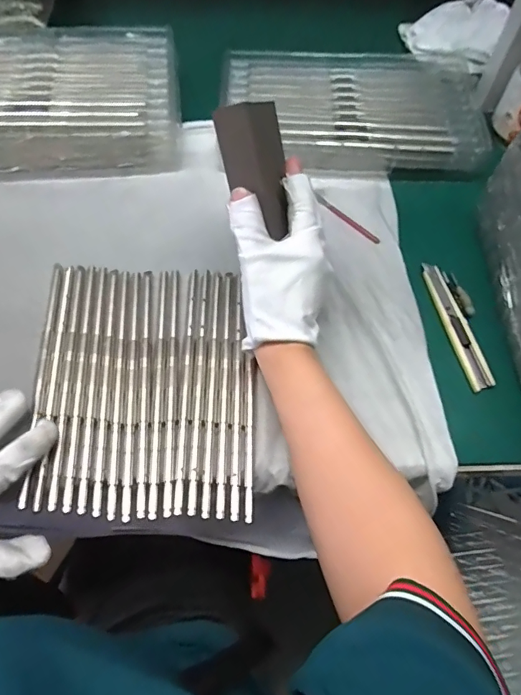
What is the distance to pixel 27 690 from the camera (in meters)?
0.21

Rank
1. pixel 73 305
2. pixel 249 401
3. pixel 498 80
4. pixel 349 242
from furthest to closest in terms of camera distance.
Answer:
pixel 498 80 > pixel 349 242 > pixel 73 305 > pixel 249 401

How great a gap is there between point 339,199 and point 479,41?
11.34 inches

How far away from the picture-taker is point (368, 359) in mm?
393

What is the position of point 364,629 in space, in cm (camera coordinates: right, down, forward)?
(5.3, 14.2, 24.0)

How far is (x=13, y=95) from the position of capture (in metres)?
0.48

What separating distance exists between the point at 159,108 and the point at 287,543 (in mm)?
435

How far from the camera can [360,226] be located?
1.549 ft

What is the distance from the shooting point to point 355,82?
1.815 feet

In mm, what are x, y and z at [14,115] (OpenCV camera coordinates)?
(-243, -229, 474)

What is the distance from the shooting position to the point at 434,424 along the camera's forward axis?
0.36 m

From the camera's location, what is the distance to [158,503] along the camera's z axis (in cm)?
33.2

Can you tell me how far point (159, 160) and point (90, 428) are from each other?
29.3 centimetres

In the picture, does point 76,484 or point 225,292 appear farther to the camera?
point 225,292

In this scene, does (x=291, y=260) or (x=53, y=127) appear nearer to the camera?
(x=291, y=260)

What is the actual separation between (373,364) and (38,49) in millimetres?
488

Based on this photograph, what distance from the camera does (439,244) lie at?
490 mm

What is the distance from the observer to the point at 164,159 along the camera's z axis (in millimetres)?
500

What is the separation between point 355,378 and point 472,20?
19.35 inches

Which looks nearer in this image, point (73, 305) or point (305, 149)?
point (73, 305)

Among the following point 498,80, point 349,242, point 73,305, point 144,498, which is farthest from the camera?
point 498,80

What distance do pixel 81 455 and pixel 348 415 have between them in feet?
0.64

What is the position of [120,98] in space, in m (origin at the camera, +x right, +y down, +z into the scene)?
(-0.145, -0.258, 0.499)
